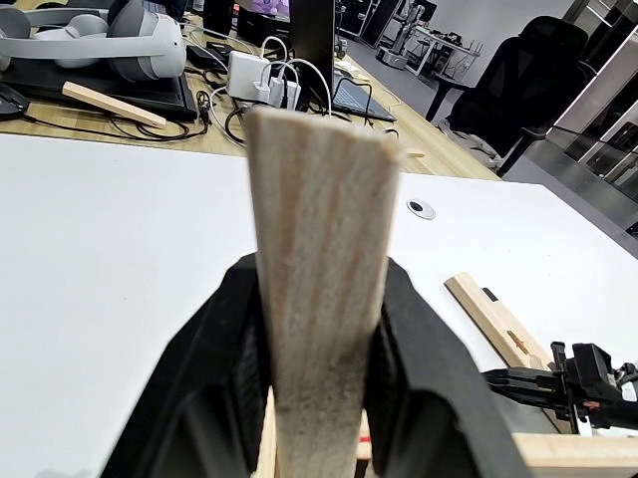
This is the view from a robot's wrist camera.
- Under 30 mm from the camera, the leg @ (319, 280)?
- no
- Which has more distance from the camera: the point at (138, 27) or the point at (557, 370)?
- the point at (138, 27)
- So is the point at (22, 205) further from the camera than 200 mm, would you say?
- yes
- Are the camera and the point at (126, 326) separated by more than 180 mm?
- yes
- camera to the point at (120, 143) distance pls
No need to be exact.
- about 434 mm
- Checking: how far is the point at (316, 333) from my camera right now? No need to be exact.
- about 62 mm
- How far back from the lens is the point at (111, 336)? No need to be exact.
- about 248 mm
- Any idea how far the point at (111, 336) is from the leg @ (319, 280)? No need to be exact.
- about 263 mm
